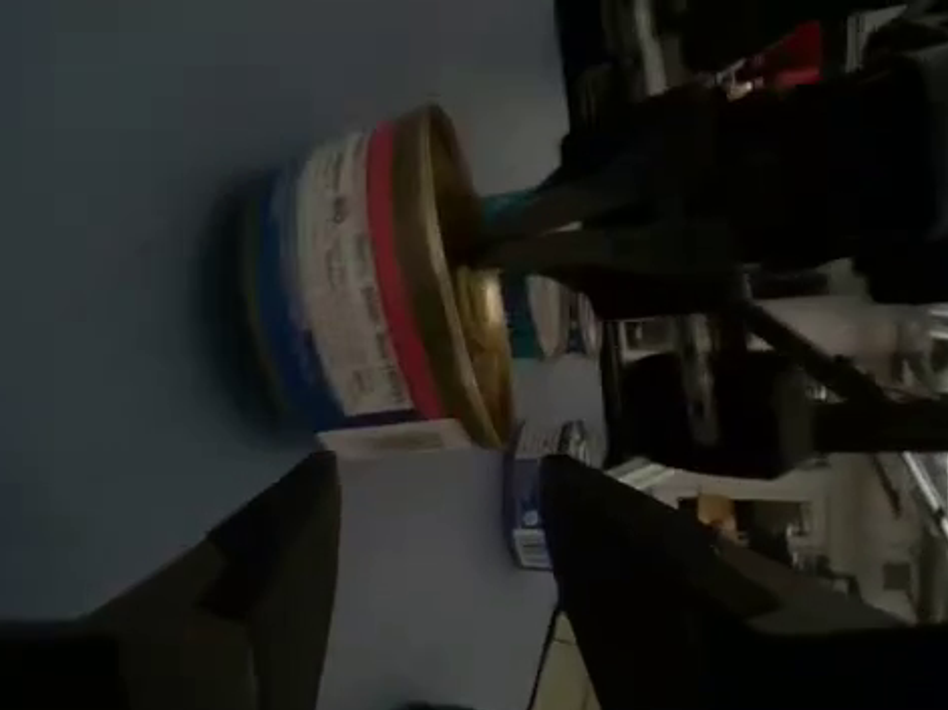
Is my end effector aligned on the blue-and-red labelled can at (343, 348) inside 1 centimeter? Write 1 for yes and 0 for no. 0
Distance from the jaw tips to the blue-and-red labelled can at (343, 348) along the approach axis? It's 4.5 centimeters.
